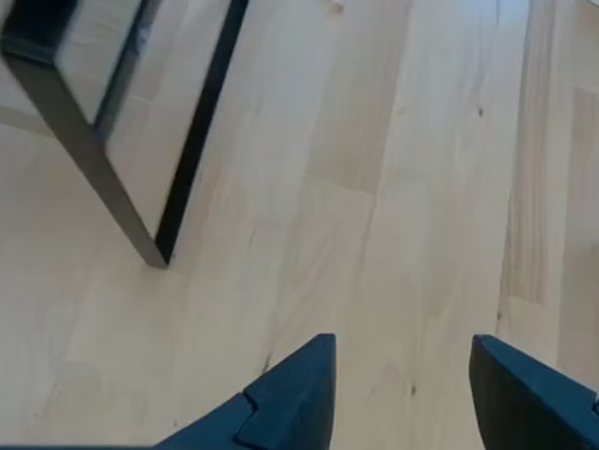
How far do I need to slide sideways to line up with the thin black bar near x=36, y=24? Best guess: 7.3cm left.
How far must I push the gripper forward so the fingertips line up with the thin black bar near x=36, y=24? 0.6cm ahead.
